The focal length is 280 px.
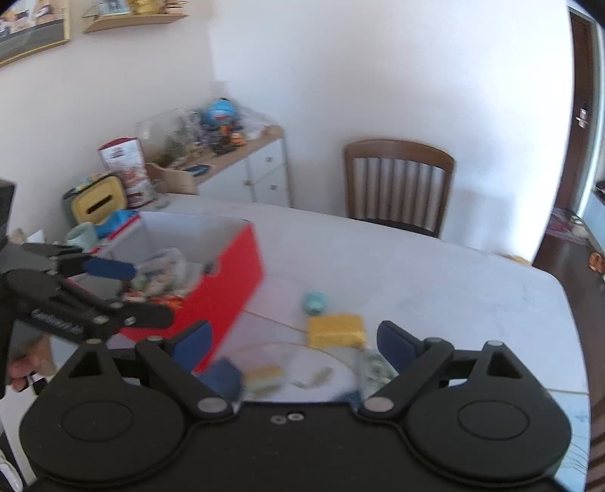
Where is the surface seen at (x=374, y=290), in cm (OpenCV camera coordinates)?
(12.2, 5.0, 43.1)

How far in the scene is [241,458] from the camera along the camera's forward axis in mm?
41

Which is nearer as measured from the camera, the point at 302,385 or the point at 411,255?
the point at 302,385

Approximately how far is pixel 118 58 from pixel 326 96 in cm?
86.9

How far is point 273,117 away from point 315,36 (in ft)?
1.448

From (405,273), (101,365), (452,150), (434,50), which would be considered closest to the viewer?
(101,365)

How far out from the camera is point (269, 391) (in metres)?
0.313

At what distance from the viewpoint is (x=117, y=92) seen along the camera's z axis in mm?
749

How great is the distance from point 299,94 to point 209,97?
46.1 cm

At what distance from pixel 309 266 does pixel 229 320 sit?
0.174m

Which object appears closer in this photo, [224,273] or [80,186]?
[224,273]

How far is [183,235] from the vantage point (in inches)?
19.54

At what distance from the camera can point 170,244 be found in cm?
52.4

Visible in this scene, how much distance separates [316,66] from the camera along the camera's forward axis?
38.39 inches

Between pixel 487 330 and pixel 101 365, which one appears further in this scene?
pixel 487 330

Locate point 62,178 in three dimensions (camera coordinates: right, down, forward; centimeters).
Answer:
(-77.5, -26.5, 66.5)

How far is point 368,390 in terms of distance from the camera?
11.31 inches

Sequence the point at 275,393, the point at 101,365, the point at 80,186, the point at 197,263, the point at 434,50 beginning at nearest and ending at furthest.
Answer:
the point at 101,365 → the point at 275,393 → the point at 197,263 → the point at 80,186 → the point at 434,50

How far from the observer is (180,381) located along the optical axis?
64mm

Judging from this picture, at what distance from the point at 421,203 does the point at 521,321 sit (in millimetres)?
832

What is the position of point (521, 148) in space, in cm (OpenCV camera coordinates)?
(89.6, -43.7, 78.8)

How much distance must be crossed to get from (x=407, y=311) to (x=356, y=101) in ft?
3.122

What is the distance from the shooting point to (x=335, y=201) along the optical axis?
1.337 meters
